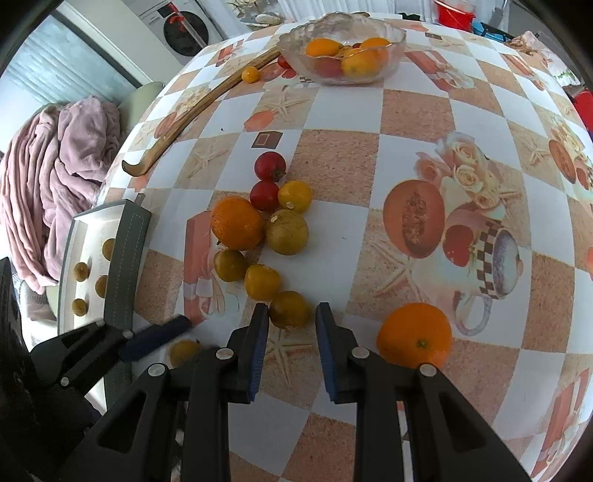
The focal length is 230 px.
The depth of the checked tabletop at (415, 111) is 14 centimetres.
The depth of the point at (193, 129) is 23 centimetres.
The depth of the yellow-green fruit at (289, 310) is 12 centimetres.
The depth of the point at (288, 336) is 13 centimetres.
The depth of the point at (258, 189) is 15 centimetres.
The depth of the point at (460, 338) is 10 centimetres.
